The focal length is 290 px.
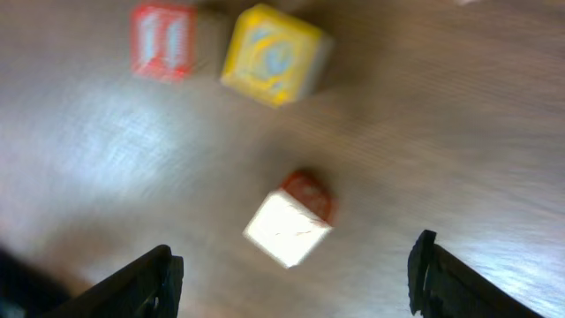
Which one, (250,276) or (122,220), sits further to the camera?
(122,220)

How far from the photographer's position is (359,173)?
0.15 m

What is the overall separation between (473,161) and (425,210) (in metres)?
0.03

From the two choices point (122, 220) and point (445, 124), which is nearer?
point (445, 124)

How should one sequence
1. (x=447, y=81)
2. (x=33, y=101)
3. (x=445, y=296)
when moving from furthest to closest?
(x=33, y=101) > (x=447, y=81) > (x=445, y=296)

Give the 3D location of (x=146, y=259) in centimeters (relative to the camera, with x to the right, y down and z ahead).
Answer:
(-3.6, 2.7, 7.7)

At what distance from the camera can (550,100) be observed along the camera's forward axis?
11.3cm

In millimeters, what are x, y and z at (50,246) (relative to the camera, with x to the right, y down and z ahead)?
(-217, 84, 268)

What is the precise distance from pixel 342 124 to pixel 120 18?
146 millimetres

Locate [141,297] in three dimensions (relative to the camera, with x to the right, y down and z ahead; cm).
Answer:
(-3.4, 3.4, 7.0)

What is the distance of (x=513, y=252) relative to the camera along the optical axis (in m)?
0.13

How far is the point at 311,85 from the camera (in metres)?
0.14

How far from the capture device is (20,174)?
0.825 feet

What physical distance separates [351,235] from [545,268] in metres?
0.09

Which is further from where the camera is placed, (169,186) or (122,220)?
(122,220)

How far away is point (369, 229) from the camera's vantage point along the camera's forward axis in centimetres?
15.5

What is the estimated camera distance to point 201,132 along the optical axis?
0.17m

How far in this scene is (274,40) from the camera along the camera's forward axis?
0.11 m

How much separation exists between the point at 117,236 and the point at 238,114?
6.09 inches

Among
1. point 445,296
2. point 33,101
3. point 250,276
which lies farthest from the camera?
point 33,101

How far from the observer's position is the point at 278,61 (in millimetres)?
115

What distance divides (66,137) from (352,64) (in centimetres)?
21.6

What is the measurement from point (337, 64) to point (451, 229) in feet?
0.32
